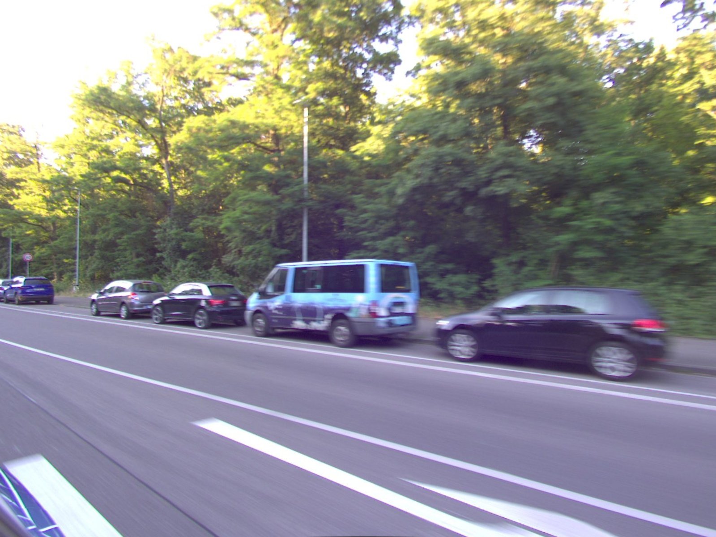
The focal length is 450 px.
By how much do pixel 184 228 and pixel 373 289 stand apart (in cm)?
2325

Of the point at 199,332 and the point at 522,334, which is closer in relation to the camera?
the point at 522,334

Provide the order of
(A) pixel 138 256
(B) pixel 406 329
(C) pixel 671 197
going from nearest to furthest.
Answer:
(B) pixel 406 329 < (C) pixel 671 197 < (A) pixel 138 256

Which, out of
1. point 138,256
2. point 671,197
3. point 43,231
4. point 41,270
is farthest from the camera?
point 41,270

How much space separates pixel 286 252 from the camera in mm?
20741

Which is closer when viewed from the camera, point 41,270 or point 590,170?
point 590,170

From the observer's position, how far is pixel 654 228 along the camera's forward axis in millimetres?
15713

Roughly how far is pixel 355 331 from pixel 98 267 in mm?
35999

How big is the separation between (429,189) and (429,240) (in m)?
5.35

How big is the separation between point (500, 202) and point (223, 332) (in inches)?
382

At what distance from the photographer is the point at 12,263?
55.0 m

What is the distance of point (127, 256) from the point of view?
3582cm

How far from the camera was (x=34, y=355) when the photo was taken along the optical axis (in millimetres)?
9027

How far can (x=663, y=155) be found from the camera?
13.9 meters

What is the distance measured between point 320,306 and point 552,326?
17.0 feet

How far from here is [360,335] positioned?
1053 cm

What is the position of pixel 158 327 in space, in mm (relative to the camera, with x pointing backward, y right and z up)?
(-14676, -6485, -1881)

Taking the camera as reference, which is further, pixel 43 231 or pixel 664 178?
pixel 43 231

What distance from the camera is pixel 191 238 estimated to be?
2726 centimetres

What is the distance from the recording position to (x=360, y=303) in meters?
9.86

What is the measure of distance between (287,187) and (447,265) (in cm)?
798

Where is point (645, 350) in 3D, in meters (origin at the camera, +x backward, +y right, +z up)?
(-6.89, 4.50, -1.25)

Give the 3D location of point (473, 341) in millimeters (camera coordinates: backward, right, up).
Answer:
(-8367, 2179, -1333)
